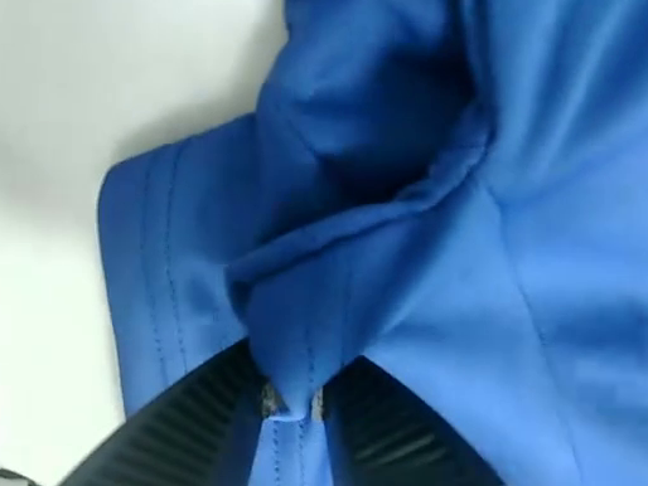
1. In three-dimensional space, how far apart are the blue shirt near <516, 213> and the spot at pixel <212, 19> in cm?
approx. 6.8 cm
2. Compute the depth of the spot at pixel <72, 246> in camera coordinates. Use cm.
approx. 12.7 cm
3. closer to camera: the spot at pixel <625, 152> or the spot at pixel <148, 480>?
the spot at pixel <148, 480>
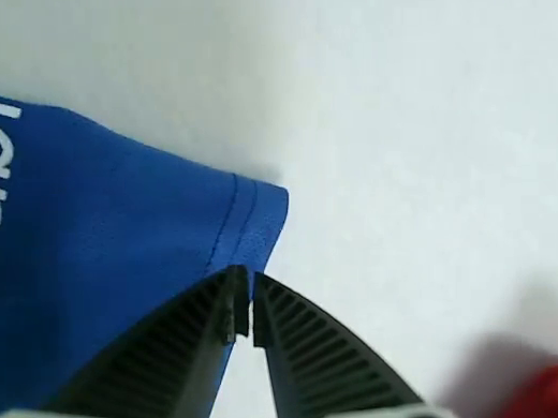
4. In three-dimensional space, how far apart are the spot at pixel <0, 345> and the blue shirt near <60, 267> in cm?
approx. 3.4 cm
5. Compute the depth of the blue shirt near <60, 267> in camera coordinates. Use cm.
approx. 14.3 cm
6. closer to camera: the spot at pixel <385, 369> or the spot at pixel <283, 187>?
the spot at pixel <385, 369>
